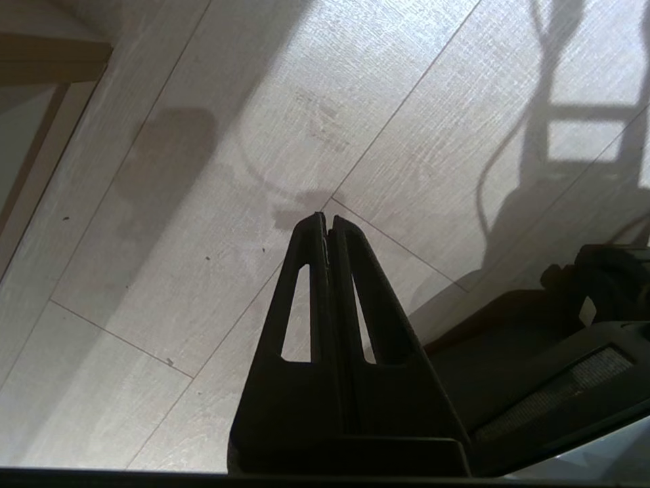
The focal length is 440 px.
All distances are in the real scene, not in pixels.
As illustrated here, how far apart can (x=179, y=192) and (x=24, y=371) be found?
329 millimetres

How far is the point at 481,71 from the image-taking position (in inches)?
16.77

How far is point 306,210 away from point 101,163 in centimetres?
21.7

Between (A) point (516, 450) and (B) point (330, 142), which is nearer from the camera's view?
(A) point (516, 450)

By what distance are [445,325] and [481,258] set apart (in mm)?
92

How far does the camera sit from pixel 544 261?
1.670ft

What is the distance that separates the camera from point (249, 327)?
1.704ft

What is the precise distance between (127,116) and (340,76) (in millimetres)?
211

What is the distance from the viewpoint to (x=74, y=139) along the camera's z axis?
16.57 inches

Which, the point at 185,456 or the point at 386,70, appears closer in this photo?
the point at 386,70

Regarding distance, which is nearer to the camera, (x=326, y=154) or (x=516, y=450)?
(x=516, y=450)

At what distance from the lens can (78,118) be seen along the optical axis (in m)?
0.41

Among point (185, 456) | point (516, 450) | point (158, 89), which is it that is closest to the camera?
point (516, 450)

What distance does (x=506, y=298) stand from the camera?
1.720 ft

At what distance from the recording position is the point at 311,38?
0.40 m

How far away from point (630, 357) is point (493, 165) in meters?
0.23

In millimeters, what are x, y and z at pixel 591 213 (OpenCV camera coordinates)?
(283, -32, 490)

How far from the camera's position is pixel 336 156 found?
448 mm

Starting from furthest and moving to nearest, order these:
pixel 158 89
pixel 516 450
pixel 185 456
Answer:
pixel 185 456 > pixel 158 89 > pixel 516 450

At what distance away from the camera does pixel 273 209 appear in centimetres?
46.4

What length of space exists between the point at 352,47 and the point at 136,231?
0.29 m

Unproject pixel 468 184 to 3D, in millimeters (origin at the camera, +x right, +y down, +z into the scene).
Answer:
(148, -62, 468)

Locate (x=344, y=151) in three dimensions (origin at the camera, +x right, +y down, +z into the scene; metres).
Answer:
(0.019, -0.093, 0.446)
